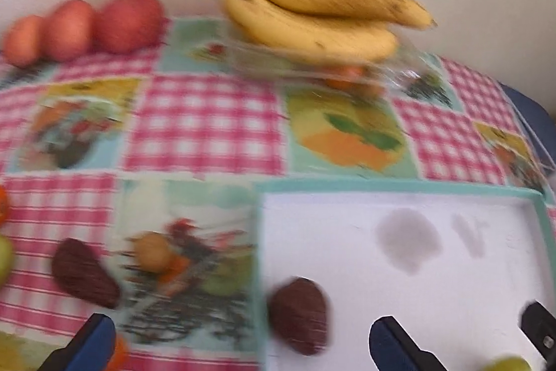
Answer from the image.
How wide is the dark brown avocado where the fingers would close on it, in millimeters? Around 34 mm across.
Is the dark brown avocado or is the white tray the farther one from the camera? Farther: the white tray
Estimate how far the dark brown avocado seen at [300, 317] lies from the white tray seen at [384, 188] in the physical scene. (Unit: millimeters) The distance is about 105 mm.
